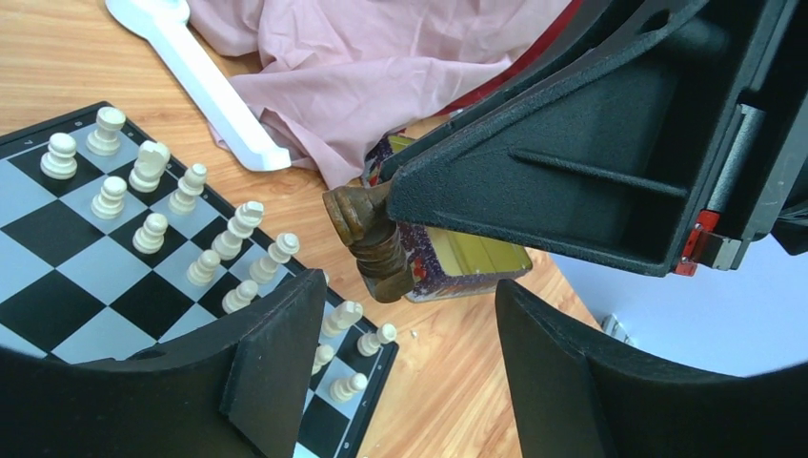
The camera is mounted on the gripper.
**Is the separation between the pink garment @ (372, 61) and the tool tip below 130 mm?**
No

**Fingertips: closer than 400 mm to the board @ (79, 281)?**
Yes

